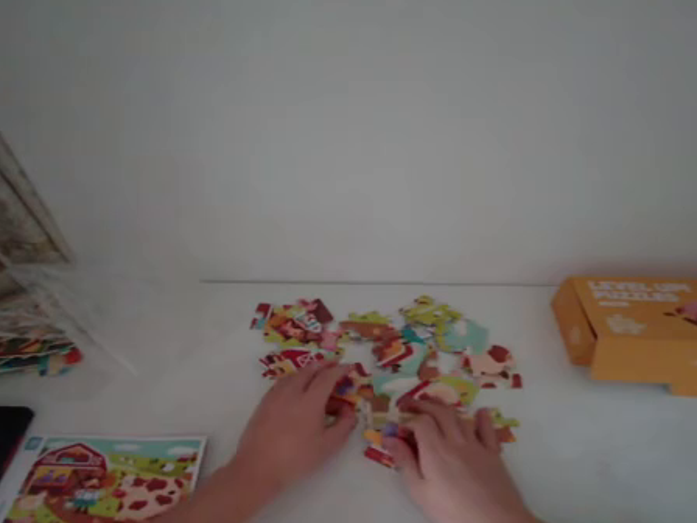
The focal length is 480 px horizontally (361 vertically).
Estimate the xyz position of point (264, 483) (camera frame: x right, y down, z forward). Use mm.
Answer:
(-64, 224, 336)

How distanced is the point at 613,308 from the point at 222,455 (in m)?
0.442

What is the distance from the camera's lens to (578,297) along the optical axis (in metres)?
0.538

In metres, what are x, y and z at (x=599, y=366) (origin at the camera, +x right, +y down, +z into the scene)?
(0.249, 0.140, 0.485)

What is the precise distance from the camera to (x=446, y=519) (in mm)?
339

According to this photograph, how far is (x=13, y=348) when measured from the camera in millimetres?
495

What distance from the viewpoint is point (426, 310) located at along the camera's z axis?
0.587 m

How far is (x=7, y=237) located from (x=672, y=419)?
75.3 cm

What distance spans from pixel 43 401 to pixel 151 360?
4.67 inches

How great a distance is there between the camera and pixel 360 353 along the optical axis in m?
0.522

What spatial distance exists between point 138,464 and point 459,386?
32.7cm

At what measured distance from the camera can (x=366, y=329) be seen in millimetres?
556

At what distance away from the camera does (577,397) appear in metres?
0.481

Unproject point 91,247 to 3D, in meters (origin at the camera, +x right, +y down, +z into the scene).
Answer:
(-0.318, -0.023, 0.589)

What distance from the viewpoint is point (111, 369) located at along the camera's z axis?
0.460 meters

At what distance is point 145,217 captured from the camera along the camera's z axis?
2.030 ft
